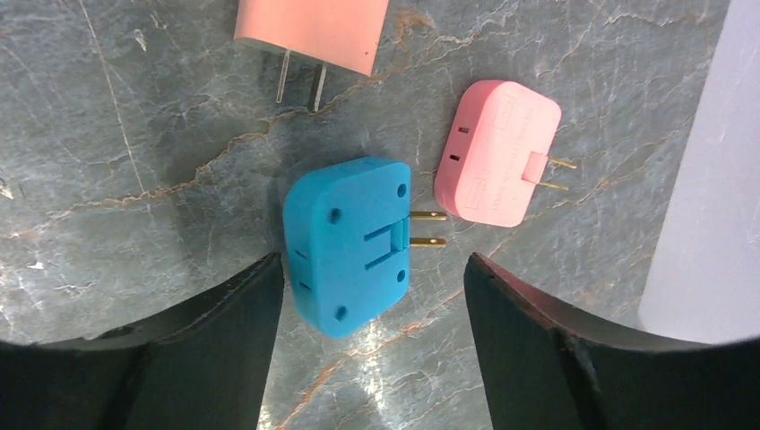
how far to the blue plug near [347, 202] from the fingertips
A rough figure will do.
3 cm
